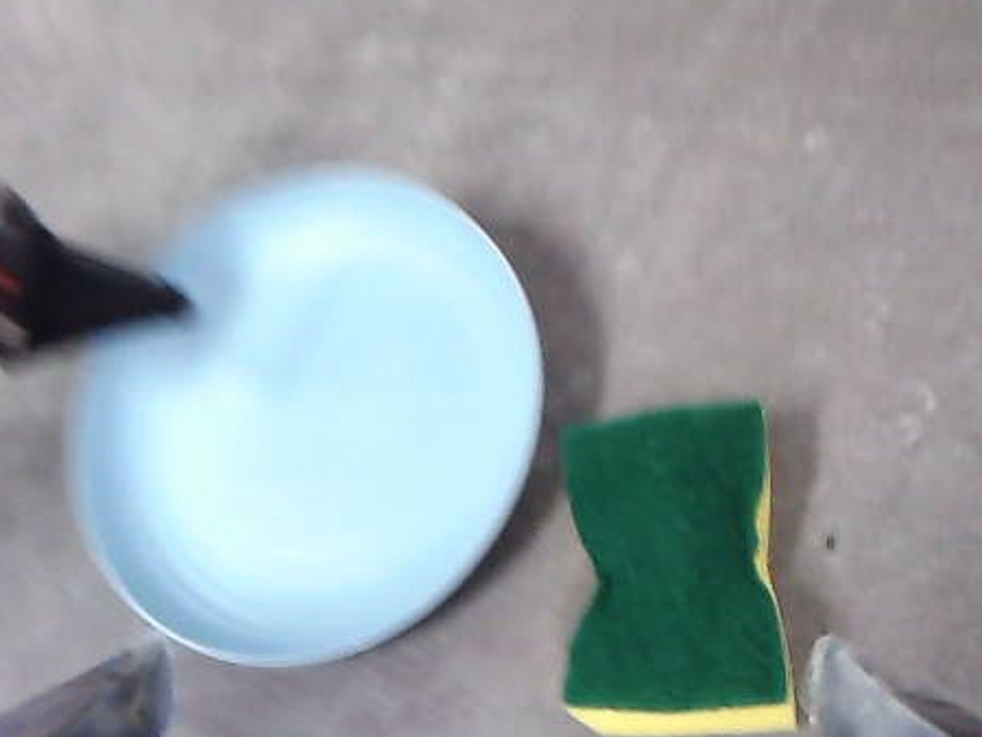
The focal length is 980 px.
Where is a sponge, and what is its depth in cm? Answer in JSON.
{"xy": [677, 570], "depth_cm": 30.1}
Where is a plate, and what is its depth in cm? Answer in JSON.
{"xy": [317, 424], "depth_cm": 41.8}
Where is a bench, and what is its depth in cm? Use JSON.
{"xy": [873, 175], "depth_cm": 36.7}
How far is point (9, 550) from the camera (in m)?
0.475
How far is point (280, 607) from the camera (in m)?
0.383
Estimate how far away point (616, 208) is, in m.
0.410
